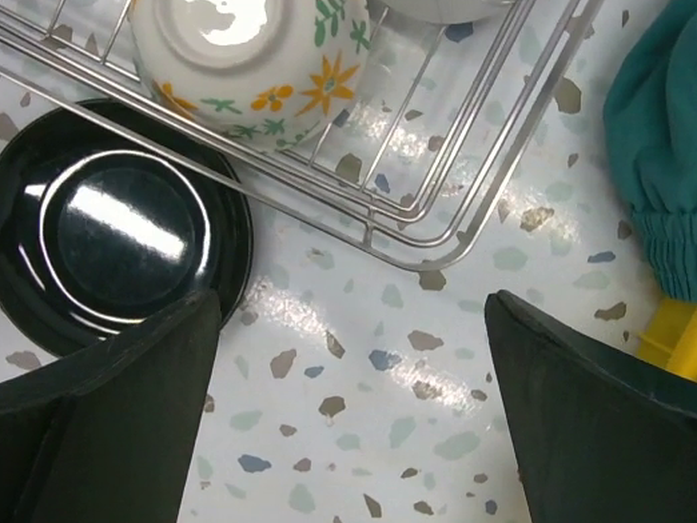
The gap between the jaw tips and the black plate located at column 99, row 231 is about 21cm.
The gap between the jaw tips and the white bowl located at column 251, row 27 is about 13cm.
